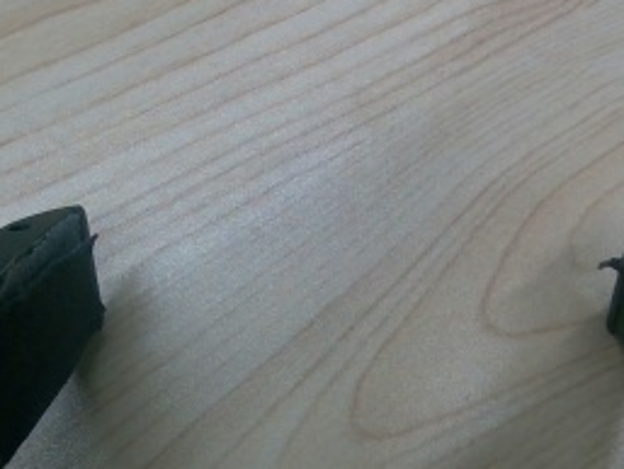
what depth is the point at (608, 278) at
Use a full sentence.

The distance from the camera to the point at (608, 278) is 0.127 metres.

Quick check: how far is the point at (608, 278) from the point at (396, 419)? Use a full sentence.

In the real scene, the point at (608, 278) and the point at (396, 419) are separated by 0.062 metres, point to point.

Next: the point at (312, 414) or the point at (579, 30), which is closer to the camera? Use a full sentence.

In the comparison between the point at (312, 414) and the point at (579, 30), the closer to the camera is the point at (312, 414).

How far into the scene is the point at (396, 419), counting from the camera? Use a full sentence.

The z-distance from the camera to the point at (396, 419) is 0.114 metres.

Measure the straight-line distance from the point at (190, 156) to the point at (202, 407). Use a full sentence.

distance from the point at (190, 156) to the point at (202, 407) is roughly 0.061 metres

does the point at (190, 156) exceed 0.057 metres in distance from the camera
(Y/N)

Y

